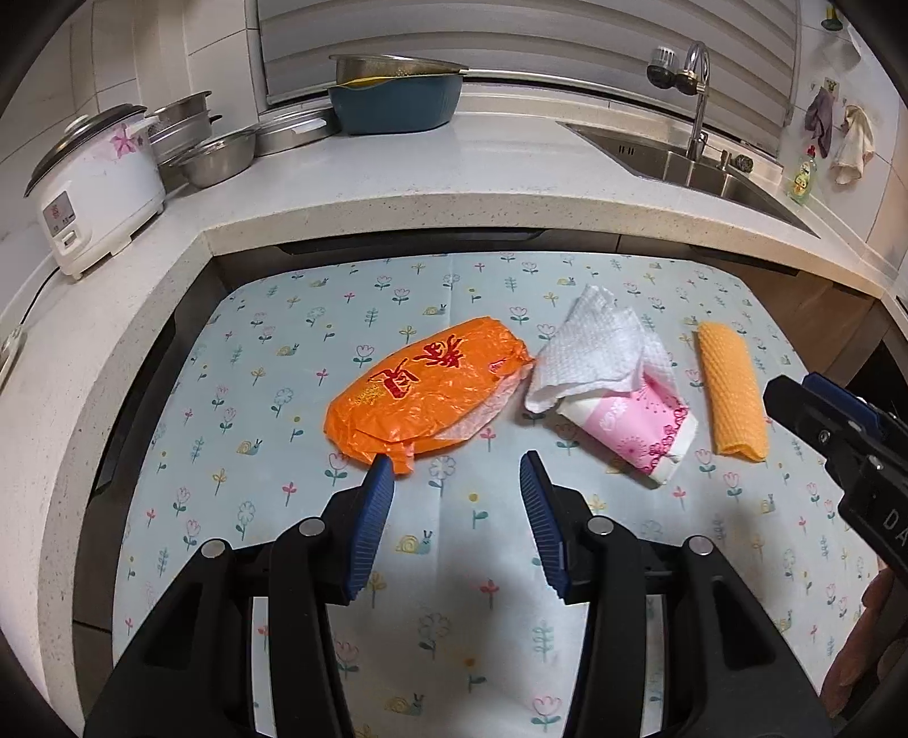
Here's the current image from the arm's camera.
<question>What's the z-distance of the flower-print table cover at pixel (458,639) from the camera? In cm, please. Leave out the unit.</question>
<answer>14.2</answer>
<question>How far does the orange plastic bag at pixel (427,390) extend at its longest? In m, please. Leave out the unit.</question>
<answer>0.143</answer>
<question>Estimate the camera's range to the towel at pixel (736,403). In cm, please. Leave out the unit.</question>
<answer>20.6</answer>
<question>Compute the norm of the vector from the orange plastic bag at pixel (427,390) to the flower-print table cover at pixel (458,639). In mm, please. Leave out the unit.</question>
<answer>145</answer>
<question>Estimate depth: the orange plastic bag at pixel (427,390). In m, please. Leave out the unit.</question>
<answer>0.208</answer>
